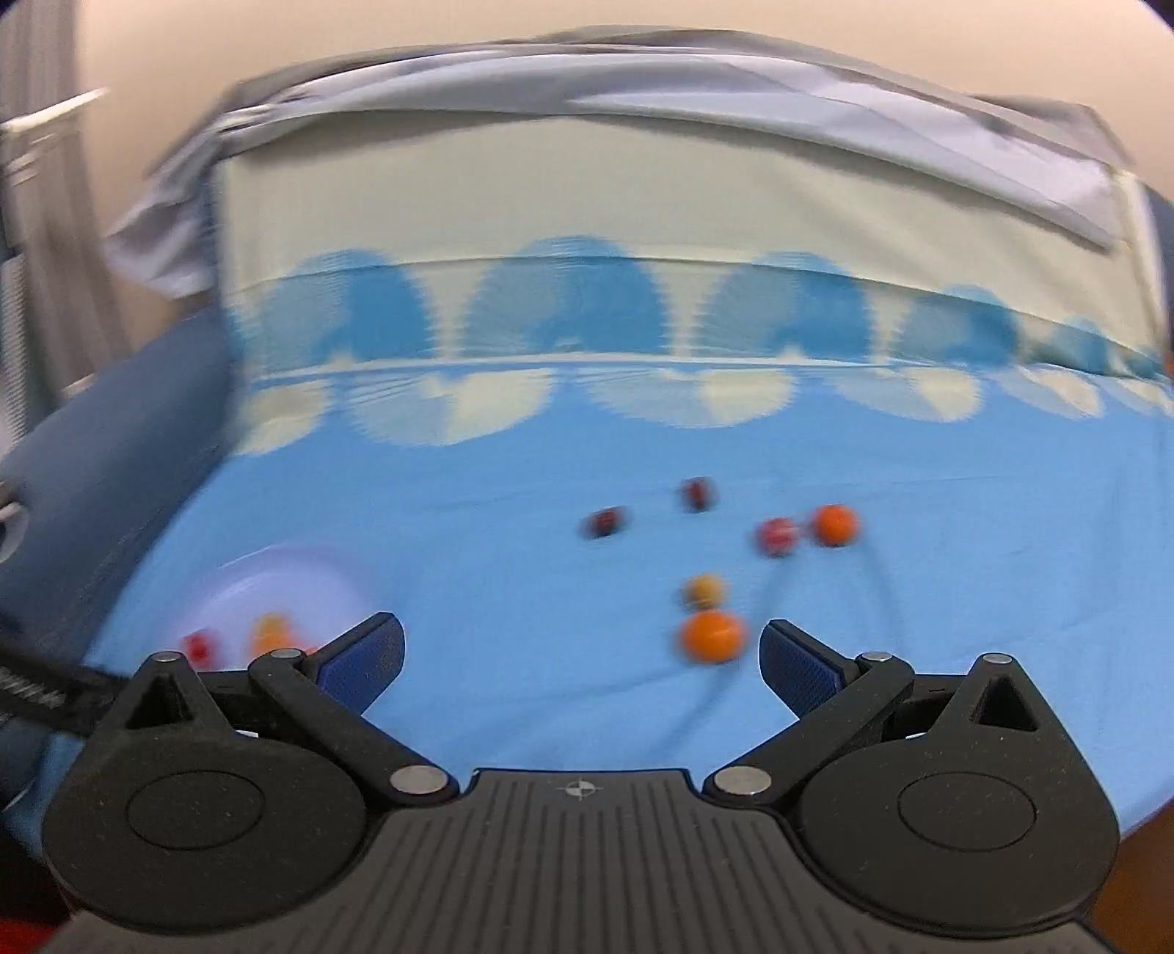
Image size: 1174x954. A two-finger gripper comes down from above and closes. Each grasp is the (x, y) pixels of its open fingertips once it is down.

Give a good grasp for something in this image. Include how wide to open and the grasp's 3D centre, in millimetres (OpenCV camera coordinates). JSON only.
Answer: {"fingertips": [[747, 535], [806, 547]], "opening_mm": 51, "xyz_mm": [157, 40, 427]}

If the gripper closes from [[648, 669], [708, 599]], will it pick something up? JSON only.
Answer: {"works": false, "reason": "slips"}

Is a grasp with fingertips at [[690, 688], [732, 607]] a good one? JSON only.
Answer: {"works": true}

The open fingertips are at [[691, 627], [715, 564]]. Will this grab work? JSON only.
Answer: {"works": false, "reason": "blocked"}

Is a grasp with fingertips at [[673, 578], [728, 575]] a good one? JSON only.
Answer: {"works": false, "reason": "slips"}

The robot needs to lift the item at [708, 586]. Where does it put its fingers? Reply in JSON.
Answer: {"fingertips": [[675, 589], [734, 598]]}

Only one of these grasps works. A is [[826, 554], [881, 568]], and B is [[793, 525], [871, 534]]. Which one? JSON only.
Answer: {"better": "B", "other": "misses"}

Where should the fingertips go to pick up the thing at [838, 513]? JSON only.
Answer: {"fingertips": [[802, 521], [864, 539]]}

